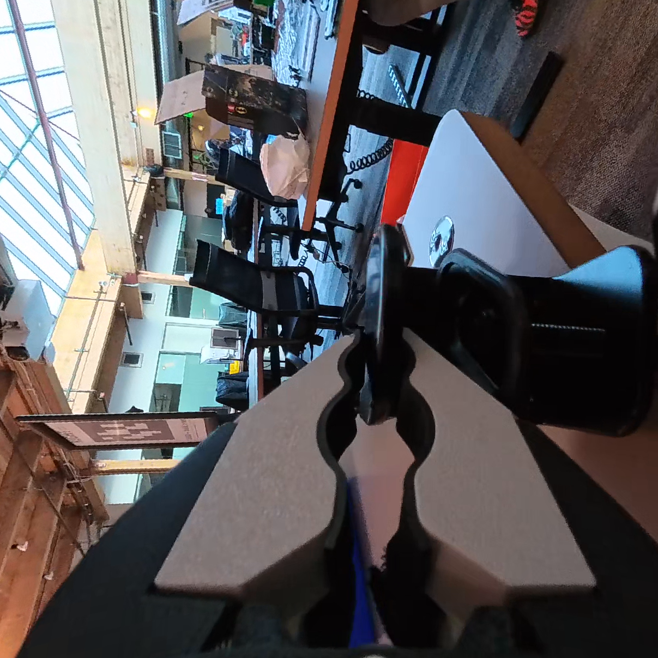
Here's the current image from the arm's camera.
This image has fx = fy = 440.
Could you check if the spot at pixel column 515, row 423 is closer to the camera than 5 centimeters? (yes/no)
No
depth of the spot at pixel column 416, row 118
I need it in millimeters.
1406 millimeters
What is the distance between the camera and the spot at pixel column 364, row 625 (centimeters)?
35.2 centimeters
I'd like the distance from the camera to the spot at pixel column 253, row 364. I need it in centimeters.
260.1 centimeters
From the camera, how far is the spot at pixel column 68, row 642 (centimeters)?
5.7 centimeters
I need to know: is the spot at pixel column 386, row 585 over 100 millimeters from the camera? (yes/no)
Yes
